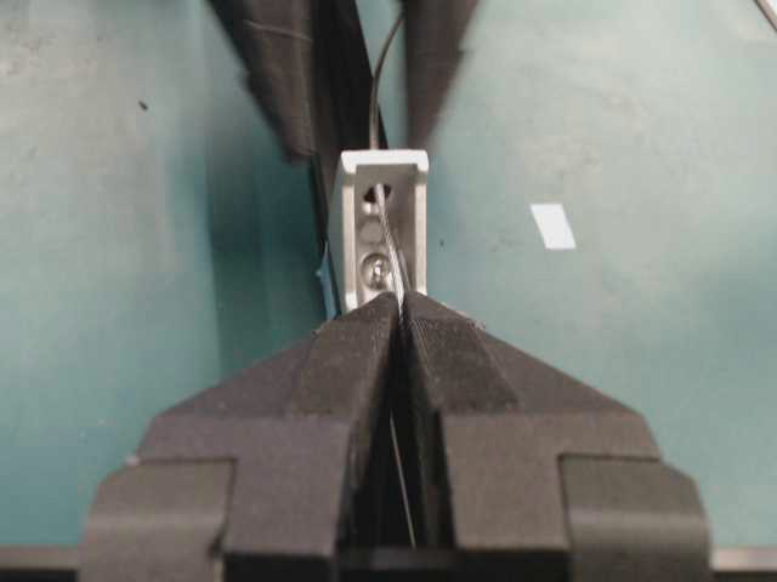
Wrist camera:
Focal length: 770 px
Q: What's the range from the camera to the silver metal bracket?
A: Around 17.6 centimetres
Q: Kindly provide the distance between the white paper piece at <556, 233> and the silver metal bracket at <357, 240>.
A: Around 9.3 centimetres
